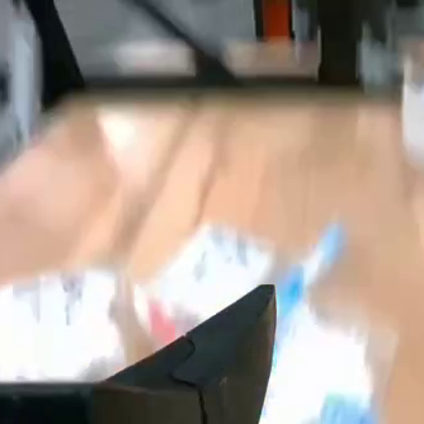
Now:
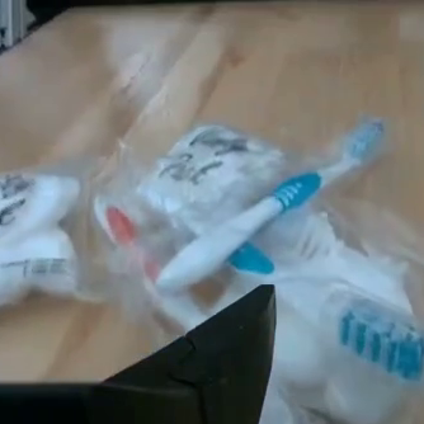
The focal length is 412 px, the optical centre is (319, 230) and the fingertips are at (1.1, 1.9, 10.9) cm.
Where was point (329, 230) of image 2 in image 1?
[309, 319]
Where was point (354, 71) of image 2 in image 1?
[322, 176]
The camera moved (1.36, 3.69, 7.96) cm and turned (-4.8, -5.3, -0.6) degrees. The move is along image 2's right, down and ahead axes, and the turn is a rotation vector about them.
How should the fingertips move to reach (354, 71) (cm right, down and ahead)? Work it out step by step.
Match in image 1: (322, 176)
Lens distortion: small
Without the rotation = (322, 176) rotated by (4.8, 5.3, 0.6) degrees = (361, 140)
Parallax in y = 140 - 71 = 69 px
Pixels from centre = 140 - 230 = -90 px
Depth = (focal length * move down - pixels from centre * move ahead) / parallax = (412 * 3.69 - (-90) * 7.96) / 69 = (1520.28 - (-716.4)) / 69 = 2236.68 / 69 = 32.4 cm
Right of the camera = (x - centre x) * depth / focal length = (354 - 319) * 32.4 / 412 = 2.8 cm
Down from the camera = (y - centre y) * depth / focal length = (71 - 230) * 32.4 / 412 = -12.5 cm
Offset = (right, down, depth) - fingertips = (2.8, -12.5, 32.4) - (1.1, 1.9, 10.9) = (1.7, -14.4, 21.5) cm
Would closing now pinch that exact spot? no
